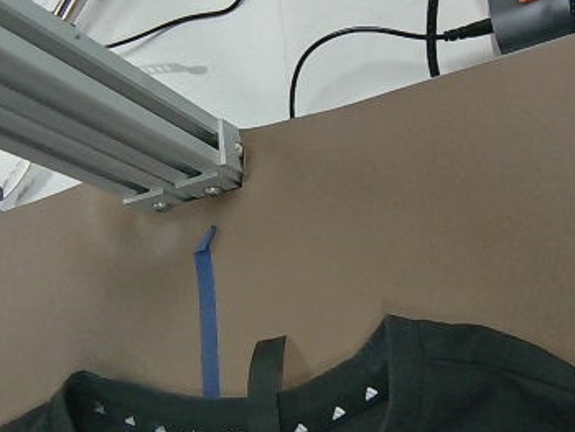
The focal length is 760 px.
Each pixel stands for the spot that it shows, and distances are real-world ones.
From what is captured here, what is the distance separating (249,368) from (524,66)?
0.197 metres

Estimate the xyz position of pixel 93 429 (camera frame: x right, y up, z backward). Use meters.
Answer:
(-0.101, -0.112, -0.418)

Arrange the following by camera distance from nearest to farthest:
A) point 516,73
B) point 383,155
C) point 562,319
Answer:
1. point 562,319
2. point 516,73
3. point 383,155

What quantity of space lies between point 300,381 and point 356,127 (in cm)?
12.9

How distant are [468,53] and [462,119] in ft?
0.457

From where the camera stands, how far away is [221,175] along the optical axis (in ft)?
1.294

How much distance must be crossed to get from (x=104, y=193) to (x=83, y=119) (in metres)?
0.133

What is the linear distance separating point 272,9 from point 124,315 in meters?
0.263

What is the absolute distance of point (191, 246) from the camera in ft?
1.369

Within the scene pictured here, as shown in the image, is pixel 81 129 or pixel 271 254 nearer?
pixel 81 129

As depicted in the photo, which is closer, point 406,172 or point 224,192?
point 406,172

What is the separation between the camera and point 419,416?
1.090ft

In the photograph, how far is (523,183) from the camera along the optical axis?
0.340m

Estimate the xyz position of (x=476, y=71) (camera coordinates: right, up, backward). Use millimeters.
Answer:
(92, 70, -362)

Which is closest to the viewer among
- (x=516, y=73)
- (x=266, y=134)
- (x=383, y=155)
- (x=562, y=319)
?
(x=562, y=319)

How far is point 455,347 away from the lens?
1.085 ft

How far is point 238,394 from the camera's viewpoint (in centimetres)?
38.6

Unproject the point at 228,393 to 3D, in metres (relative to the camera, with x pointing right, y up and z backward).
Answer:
(-0.029, -0.088, -0.389)

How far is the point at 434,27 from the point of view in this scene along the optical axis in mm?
386

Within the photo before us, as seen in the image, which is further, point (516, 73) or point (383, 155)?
point (383, 155)

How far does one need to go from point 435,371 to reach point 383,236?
0.231 feet

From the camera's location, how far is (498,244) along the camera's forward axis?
1.116ft

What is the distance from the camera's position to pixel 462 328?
0.332 m
